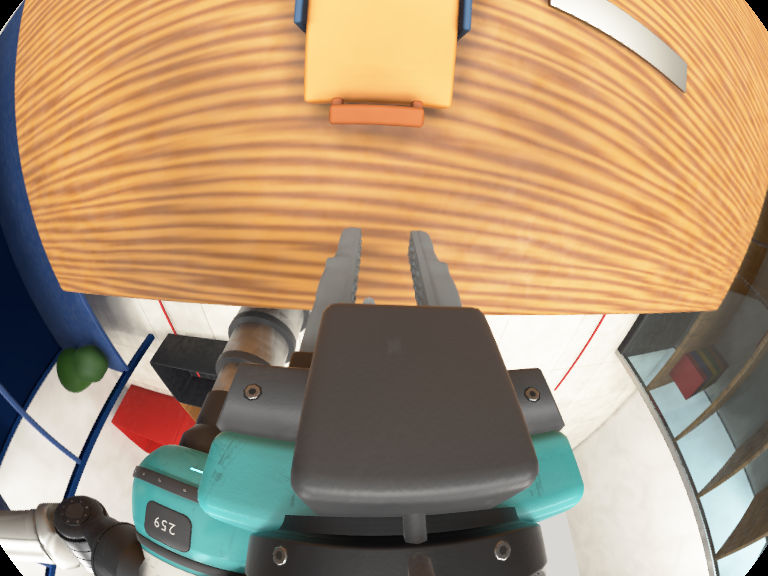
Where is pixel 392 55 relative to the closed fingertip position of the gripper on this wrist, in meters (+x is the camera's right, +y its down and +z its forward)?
(0.007, -0.180, 0.022)

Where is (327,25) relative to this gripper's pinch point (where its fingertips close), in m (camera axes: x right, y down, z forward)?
(-0.052, -0.208, 0.002)

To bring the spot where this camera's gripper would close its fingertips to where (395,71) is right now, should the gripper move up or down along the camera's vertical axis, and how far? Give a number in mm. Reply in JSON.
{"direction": "up", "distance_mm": 167}

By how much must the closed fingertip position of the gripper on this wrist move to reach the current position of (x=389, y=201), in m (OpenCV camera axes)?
(0.006, -0.075, 0.154)

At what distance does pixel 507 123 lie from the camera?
0.261 meters

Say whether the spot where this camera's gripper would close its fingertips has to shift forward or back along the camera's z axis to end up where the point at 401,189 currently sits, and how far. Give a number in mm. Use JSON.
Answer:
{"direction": "forward", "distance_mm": 145}

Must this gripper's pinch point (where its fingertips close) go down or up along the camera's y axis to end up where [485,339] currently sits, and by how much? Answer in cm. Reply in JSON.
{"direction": "down", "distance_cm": 3.7}

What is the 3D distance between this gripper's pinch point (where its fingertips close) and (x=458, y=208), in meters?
0.196

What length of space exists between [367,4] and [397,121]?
0.128 m

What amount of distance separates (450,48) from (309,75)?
0.132 meters

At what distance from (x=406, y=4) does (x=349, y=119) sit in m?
0.133

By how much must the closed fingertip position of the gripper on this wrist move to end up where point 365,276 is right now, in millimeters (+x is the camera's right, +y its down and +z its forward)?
(-26, 12, 215)

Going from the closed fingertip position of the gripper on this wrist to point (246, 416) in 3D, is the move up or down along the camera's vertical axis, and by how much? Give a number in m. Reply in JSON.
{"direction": "down", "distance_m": 0.056}

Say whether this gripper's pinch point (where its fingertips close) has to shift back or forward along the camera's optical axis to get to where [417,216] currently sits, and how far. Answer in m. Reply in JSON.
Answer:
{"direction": "forward", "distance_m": 0.165}

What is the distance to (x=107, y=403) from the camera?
100.8cm

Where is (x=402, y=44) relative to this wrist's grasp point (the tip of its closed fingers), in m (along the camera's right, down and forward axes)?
(0.016, -0.190, 0.016)

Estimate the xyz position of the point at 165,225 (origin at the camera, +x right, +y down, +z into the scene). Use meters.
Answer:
(-0.328, -0.094, 0.321)

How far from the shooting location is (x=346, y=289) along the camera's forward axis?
0.359 ft

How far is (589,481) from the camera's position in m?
2.596

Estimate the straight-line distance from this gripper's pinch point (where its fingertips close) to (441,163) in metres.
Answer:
0.183
